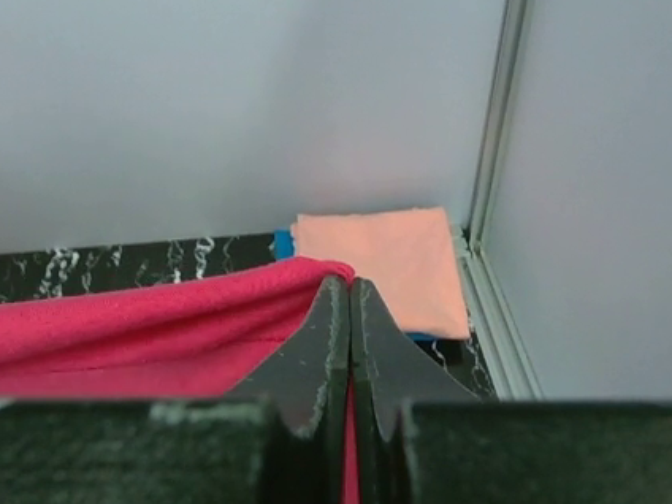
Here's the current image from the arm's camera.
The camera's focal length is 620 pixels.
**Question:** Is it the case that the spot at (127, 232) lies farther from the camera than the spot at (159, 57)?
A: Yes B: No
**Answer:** A

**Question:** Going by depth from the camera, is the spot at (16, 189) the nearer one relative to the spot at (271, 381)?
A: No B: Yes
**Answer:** A

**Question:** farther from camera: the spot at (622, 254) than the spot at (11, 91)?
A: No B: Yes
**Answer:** A

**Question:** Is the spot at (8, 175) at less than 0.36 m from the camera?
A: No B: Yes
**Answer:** A

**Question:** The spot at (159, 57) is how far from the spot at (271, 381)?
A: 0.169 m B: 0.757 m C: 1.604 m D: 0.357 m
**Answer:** B

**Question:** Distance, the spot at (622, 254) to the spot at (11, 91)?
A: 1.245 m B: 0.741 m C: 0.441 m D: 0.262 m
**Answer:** B

